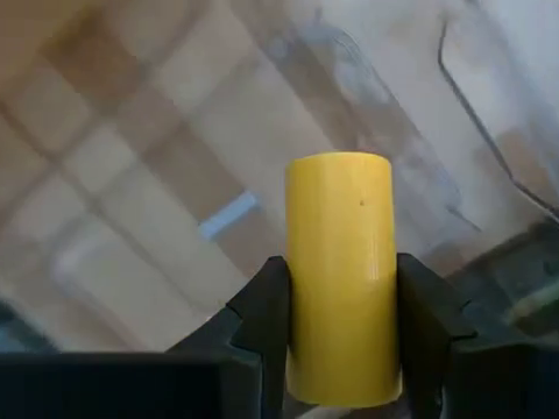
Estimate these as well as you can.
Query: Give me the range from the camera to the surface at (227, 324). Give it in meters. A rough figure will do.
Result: 0.07 meters
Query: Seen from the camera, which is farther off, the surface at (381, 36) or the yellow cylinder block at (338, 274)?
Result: the surface at (381, 36)
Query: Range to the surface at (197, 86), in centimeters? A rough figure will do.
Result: 20 centimeters
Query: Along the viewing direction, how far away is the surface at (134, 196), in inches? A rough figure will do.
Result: 9 inches
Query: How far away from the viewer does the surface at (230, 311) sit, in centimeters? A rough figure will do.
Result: 7 centimeters
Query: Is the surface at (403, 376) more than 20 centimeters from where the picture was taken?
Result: no
